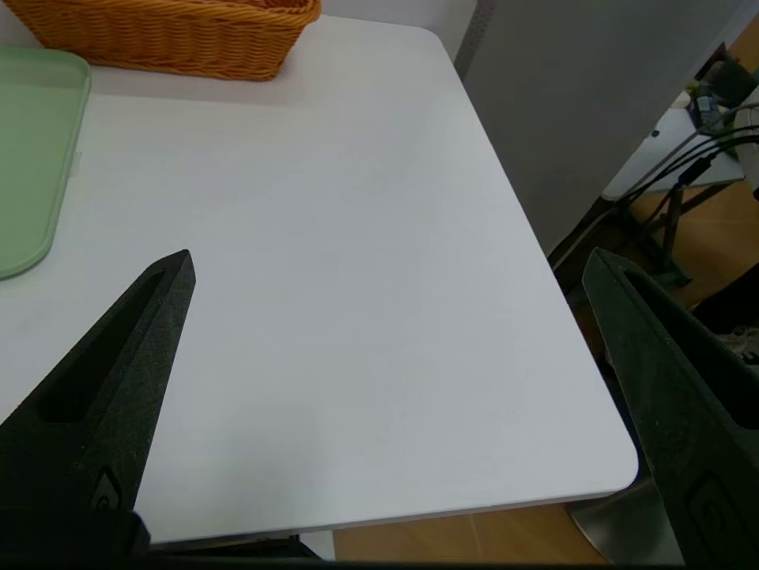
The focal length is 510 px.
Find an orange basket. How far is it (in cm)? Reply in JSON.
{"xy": [164, 31], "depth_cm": 46.2}
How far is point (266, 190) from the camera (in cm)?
44.0
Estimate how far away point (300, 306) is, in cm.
37.5
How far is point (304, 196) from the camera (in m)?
0.444
